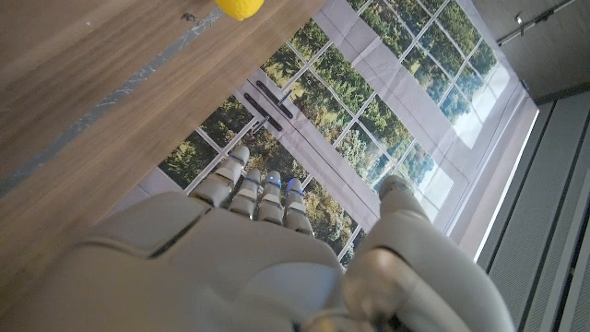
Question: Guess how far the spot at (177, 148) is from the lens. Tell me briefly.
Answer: The depth of the spot at (177, 148) is 18.5in.

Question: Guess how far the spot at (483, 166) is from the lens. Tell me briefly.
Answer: The depth of the spot at (483, 166) is 30.1in.

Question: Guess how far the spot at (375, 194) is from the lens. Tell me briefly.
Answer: The depth of the spot at (375, 194) is 24.2in.

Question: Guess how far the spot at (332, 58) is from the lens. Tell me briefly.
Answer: The depth of the spot at (332, 58) is 24.2in.

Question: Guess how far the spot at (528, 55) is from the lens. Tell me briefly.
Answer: The depth of the spot at (528, 55) is 60.3in.

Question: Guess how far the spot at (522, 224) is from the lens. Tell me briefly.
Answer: The depth of the spot at (522, 224) is 50.5in.

